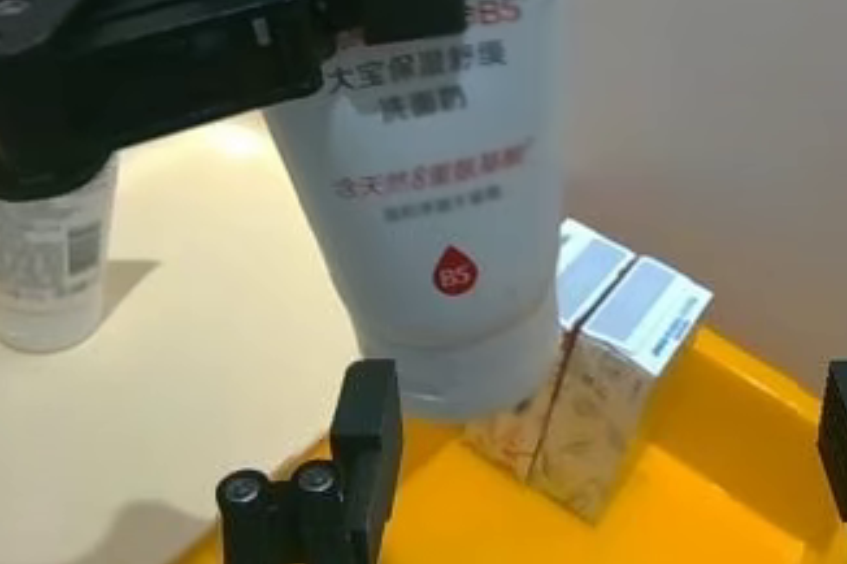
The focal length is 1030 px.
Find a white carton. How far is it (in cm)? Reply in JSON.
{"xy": [627, 344], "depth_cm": 39.4}
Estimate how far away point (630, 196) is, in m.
0.490
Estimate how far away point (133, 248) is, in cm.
51.3
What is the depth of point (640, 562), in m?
0.438
